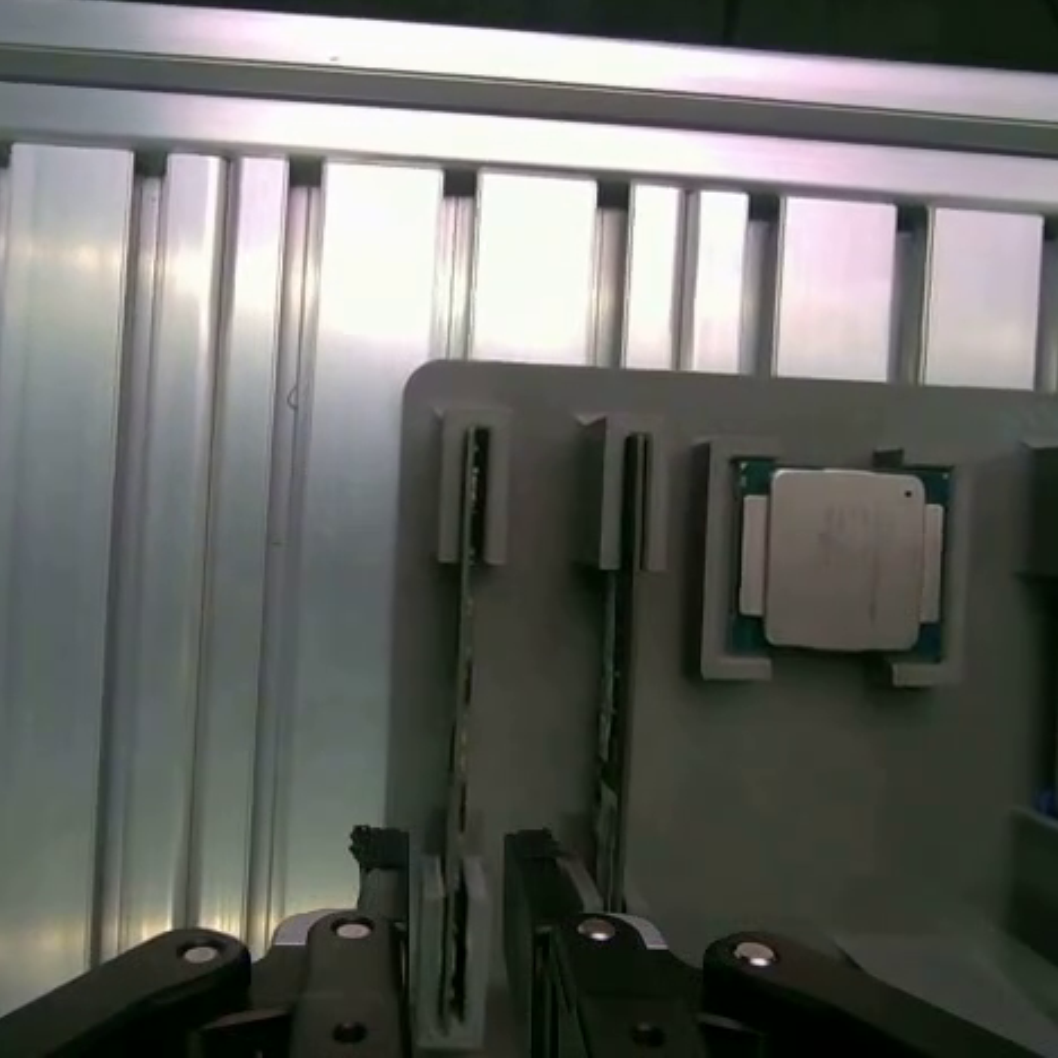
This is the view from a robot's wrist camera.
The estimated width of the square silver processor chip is 3.8 centimeters.
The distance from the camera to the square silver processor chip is 21.1 centimeters.
